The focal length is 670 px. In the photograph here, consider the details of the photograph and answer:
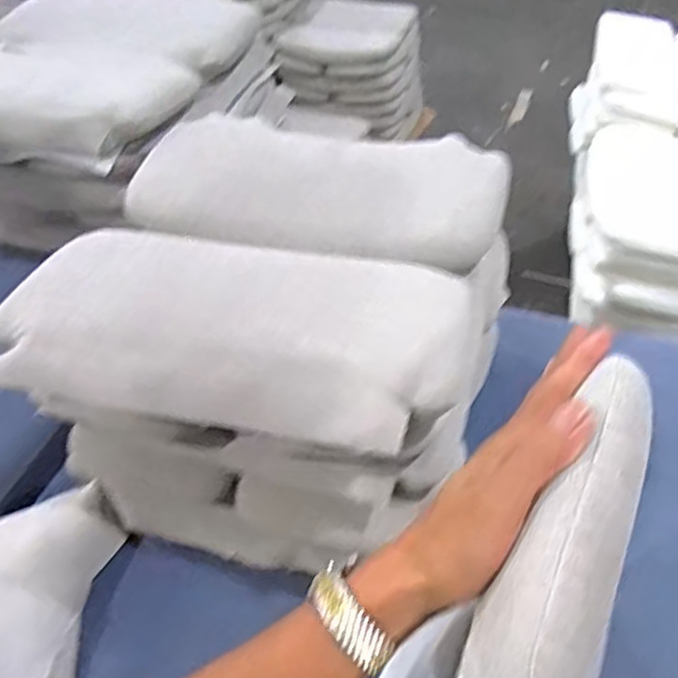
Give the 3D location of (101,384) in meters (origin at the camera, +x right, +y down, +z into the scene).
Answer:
(-0.210, 0.040, 0.606)

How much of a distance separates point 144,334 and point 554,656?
44.2cm

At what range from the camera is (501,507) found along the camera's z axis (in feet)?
0.979

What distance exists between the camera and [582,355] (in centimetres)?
34.9

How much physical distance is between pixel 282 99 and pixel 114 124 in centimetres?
43.5

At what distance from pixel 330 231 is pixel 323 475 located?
26.1cm

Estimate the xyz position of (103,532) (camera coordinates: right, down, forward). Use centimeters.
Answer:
(-25.7, 21.0, 75.2)

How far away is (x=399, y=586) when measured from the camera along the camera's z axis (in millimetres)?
321

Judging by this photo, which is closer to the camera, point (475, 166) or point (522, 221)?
point (475, 166)

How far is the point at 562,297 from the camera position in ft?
6.673

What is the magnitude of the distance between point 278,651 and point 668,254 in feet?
4.185

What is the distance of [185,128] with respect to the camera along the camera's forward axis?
0.870 meters

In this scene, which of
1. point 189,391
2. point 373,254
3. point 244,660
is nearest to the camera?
point 244,660

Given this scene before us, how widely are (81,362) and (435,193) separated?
0.399 metres

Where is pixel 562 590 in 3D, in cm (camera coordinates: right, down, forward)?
(9.0, 10.1, 27.1)

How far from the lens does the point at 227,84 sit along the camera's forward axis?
1.040 meters

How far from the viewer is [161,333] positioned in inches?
23.65

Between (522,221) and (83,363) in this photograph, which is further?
(522,221)

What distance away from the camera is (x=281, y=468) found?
0.658 m

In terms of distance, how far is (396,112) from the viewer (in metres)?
2.389

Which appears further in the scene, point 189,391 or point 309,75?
point 309,75

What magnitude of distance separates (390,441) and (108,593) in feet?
1.382

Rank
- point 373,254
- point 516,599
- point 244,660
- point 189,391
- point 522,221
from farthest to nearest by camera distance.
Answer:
point 522,221 > point 373,254 > point 189,391 > point 244,660 > point 516,599
